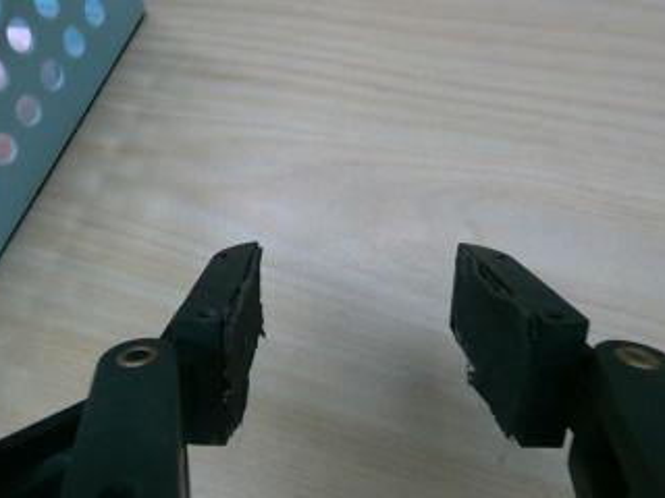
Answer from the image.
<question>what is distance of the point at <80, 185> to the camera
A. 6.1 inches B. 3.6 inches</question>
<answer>A</answer>
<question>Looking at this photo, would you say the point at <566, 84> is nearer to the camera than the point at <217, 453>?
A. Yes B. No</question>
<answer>B</answer>
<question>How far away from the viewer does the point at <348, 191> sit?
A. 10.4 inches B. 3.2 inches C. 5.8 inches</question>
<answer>C</answer>
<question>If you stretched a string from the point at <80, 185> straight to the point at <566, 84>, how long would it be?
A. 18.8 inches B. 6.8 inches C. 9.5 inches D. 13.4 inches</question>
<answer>B</answer>
